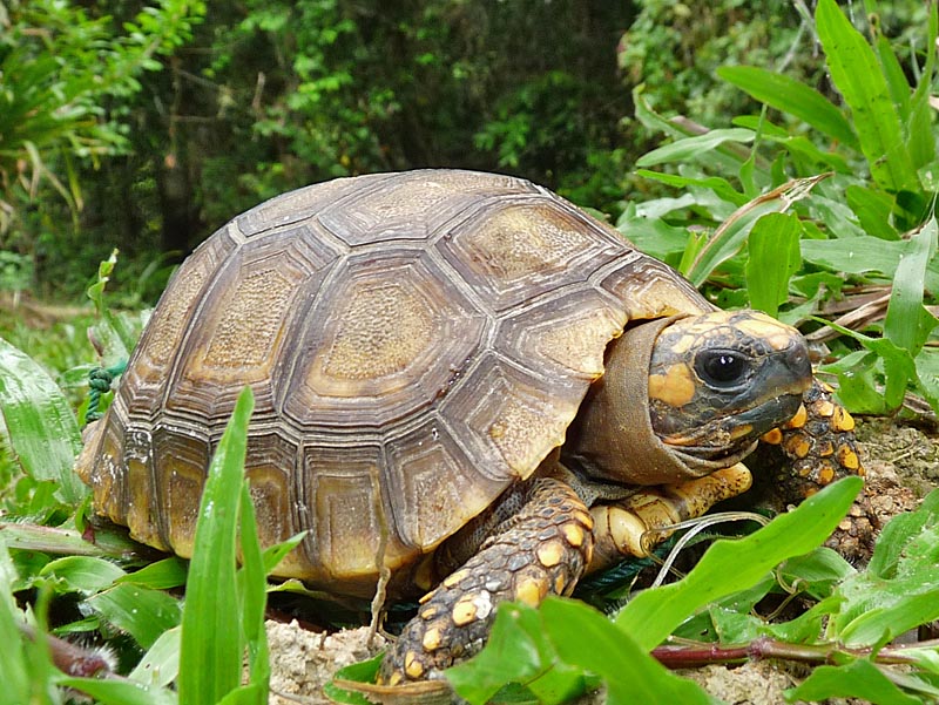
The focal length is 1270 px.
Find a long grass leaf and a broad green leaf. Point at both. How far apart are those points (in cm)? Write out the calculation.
Long grass leaf: pixel (216, 574), depth ≈ 48.7 cm
Broad green leaf: pixel (736, 564), depth ≈ 49.4 cm
Offset across the image ≈ 20.0 cm
Depth offset = 49.4 − 48.7 = 0.7 cm
Total distance = √(offset across the image² + depth offset²) = √(20.0² + 0.7²) = 20.0 cm
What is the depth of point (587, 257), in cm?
65.4
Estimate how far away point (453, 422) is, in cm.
59.4
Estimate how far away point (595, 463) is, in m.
0.629
